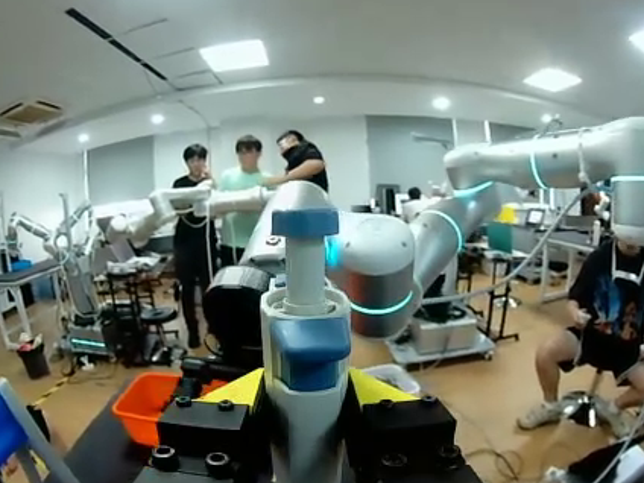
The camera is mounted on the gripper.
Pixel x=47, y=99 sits 235 centimeters from the camera.
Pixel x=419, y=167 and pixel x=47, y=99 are 574 centimeters apart.
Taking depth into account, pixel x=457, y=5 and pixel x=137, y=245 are 283 centimeters apart.
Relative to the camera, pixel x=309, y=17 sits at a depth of 213 centimeters.
